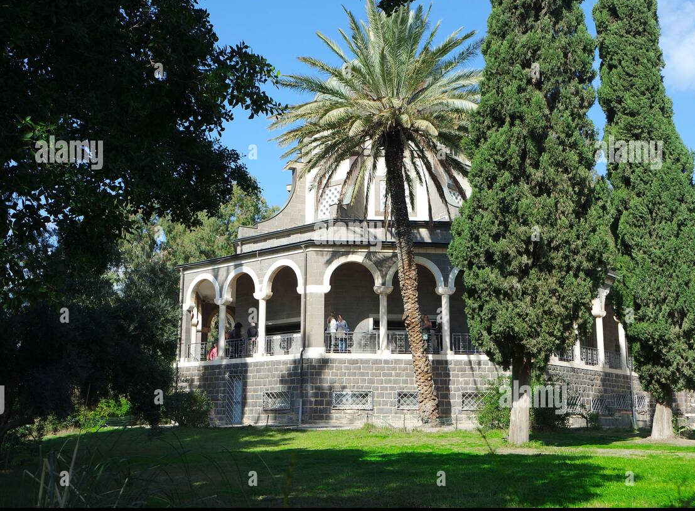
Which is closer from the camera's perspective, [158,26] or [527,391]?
[158,26]

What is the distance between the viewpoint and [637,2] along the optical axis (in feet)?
62.6

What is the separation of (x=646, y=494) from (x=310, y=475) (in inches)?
178

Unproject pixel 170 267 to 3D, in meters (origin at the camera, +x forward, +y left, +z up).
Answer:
(47.81, 11.54, -0.76)

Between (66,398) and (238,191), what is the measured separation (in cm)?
3664

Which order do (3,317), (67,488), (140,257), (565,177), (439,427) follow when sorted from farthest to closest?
(140,257) > (439,427) > (565,177) > (3,317) > (67,488)

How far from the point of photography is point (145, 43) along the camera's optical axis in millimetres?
10505

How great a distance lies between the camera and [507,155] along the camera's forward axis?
681 inches

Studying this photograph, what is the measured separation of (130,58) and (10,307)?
3.87m

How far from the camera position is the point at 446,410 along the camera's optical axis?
25.2 m

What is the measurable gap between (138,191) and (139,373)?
806 centimetres

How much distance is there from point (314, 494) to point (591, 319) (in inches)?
427

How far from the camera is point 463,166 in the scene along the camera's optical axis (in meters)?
22.9

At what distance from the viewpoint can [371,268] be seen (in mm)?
26652

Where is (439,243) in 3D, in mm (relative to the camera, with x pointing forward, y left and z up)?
(26536, -3316, 418)

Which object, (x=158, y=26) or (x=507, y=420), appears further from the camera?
(x=507, y=420)

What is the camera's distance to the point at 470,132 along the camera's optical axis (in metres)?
18.4

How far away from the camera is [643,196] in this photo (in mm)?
18170

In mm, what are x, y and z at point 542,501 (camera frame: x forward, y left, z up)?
(7678, -2052, -2583)

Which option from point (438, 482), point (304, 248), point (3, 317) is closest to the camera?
point (438, 482)

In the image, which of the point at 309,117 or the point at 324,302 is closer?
the point at 309,117
